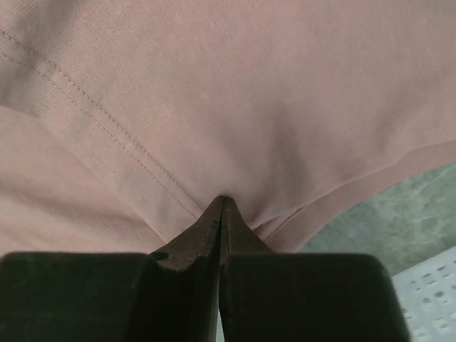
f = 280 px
sideways move needed to align with the white perforated plastic basket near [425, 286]? Use cm.
right: 14.0
How far do the arm's fingertips sit from the pink fabric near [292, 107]? Use cm. Digits only.
6.1
